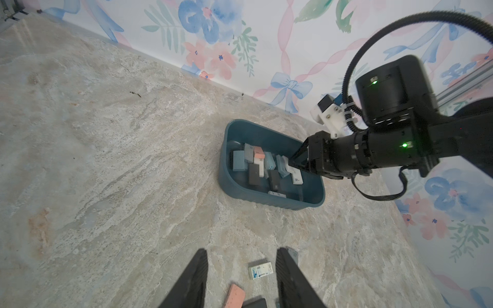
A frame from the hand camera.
The lateral shift required before the jaws line up with the labelled white eraser at (261, 271) is 31 mm to the right.
The lateral offset of the pink eraser at (234, 296) from the gripper fingertips is 13 mm to the left.
Moving straight along its axis, the tool tip reaches the level of the pink eraser at (234, 296) after 83 mm.
